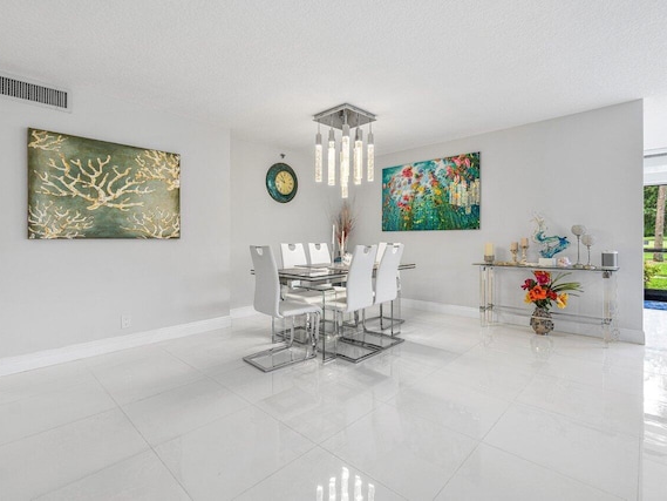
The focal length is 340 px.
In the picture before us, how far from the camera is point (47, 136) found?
9.83 feet

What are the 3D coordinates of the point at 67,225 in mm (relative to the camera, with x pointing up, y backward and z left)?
(221, -3105, 2399)

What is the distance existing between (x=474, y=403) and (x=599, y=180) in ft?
9.99

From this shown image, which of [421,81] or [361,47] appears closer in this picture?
[361,47]

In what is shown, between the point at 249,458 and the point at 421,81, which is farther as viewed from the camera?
the point at 421,81

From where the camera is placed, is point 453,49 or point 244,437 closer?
point 244,437

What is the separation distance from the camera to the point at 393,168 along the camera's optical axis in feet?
18.2

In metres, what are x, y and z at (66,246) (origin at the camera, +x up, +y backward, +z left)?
(0.03, -3.13, 2.43)

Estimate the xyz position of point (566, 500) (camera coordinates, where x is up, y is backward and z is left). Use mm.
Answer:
(-1020, -1370, -954)

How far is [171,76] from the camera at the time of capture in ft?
9.69

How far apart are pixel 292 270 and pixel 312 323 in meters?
0.57

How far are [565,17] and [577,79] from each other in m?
1.06

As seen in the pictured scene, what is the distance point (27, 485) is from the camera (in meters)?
1.51

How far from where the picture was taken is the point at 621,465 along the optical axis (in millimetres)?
1585

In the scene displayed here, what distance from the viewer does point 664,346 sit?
3.38 metres

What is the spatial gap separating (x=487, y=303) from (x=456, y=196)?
5.02 ft

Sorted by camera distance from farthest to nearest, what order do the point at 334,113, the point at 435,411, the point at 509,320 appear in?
the point at 509,320, the point at 334,113, the point at 435,411

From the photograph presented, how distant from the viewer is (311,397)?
2330 mm

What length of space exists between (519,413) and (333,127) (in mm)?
3329

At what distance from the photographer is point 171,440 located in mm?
1834

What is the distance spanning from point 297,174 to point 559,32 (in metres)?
3.88

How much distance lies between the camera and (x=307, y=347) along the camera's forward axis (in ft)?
10.9

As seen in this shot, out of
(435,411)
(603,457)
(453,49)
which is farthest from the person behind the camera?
(453,49)
